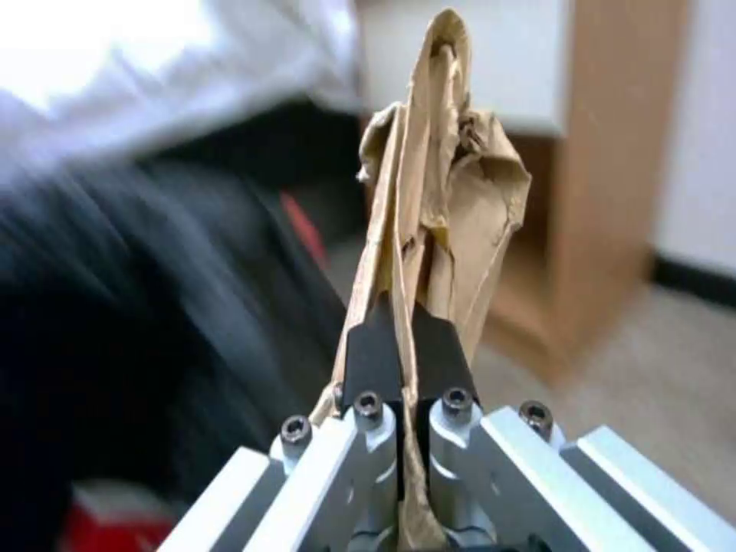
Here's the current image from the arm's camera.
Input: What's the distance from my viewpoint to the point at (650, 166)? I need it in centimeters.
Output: 58.3 centimeters.
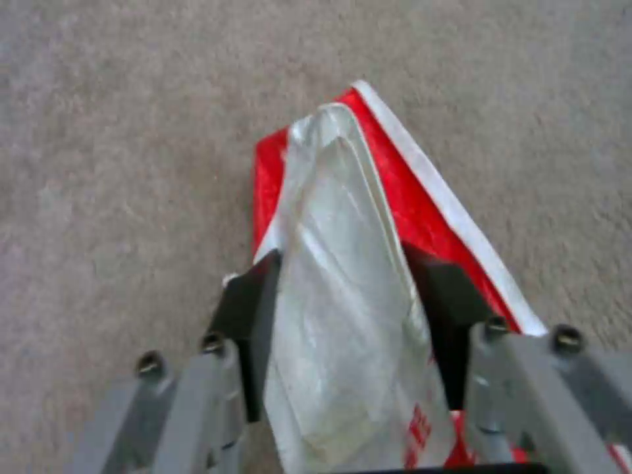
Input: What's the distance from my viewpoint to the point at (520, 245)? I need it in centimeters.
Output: 15.3 centimeters.
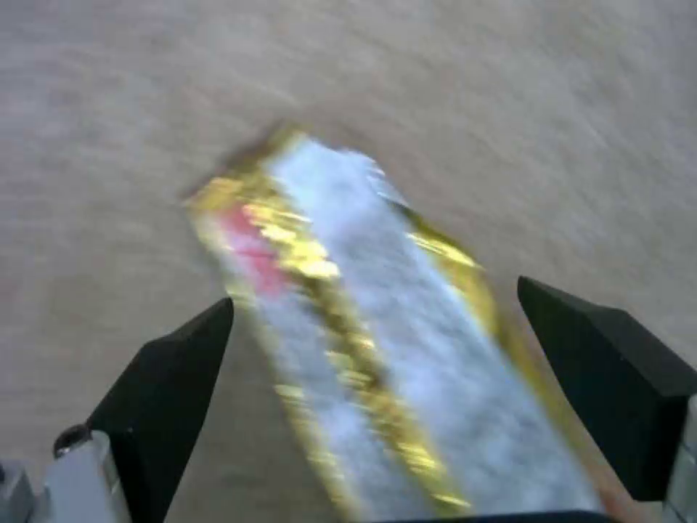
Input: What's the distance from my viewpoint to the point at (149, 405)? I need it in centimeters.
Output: 7.8 centimeters.
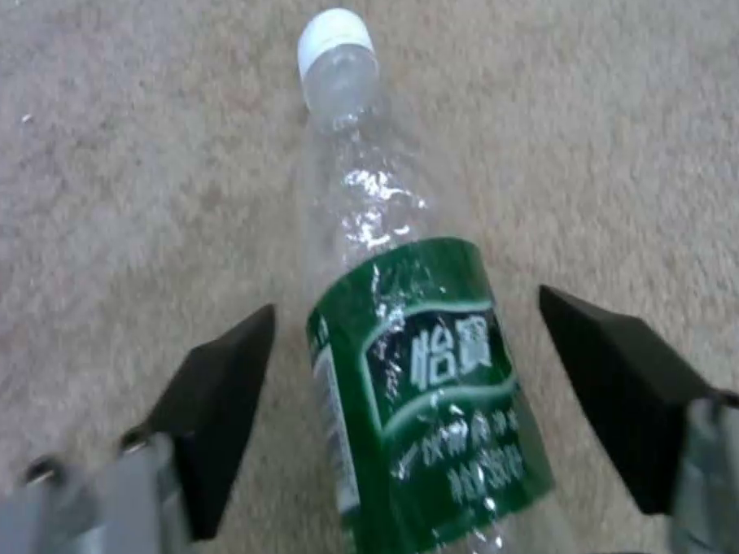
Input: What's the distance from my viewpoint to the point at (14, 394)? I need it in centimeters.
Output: 14.4 centimeters.
